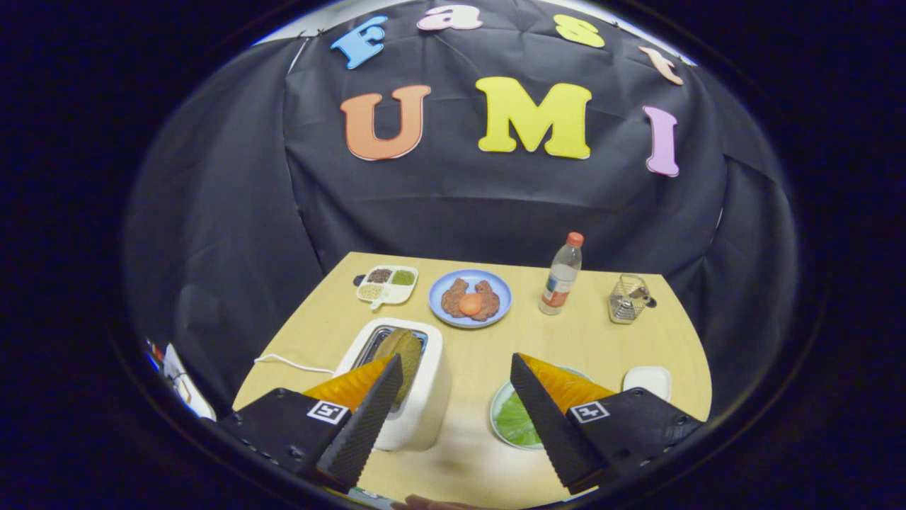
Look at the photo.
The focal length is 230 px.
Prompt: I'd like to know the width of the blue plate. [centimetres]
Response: 20.3

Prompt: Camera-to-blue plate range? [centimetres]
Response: 62.5

